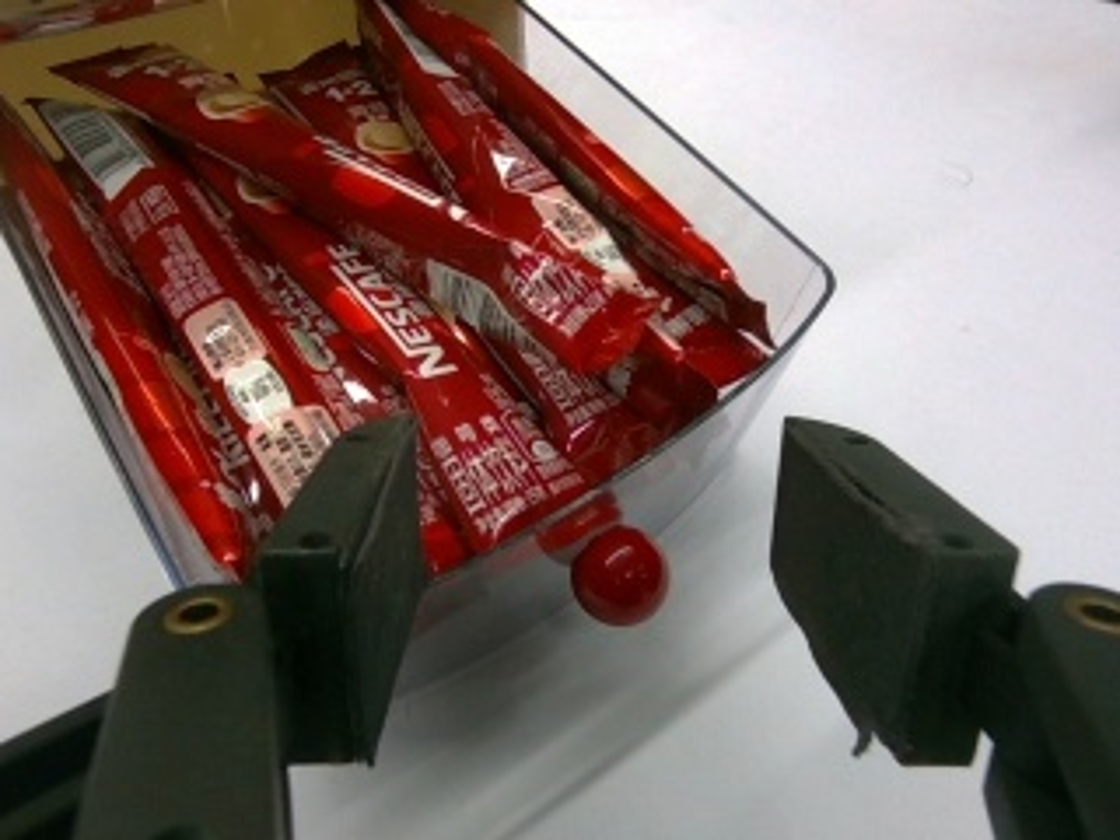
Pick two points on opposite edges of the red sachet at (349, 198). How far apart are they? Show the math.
Actual span ≈ 1.6 cm
Opposite edges: (333, 229), (370, 158)
Span in the image = √((370 - 333)² + (229 - 158)²) = 80 px
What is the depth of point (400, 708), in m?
0.150
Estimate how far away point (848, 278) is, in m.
0.235
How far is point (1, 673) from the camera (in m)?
0.158
